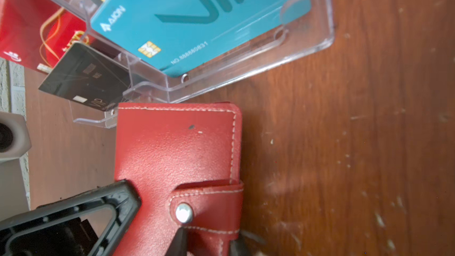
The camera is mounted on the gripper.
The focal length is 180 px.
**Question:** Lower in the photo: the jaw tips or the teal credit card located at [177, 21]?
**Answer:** the jaw tips

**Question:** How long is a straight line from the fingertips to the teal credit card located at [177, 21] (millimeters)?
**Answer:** roughly 100 mm

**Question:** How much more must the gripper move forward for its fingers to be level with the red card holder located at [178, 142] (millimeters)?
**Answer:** roughly 17 mm

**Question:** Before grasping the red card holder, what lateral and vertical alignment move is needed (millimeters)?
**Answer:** 13 mm to the left and 44 mm up

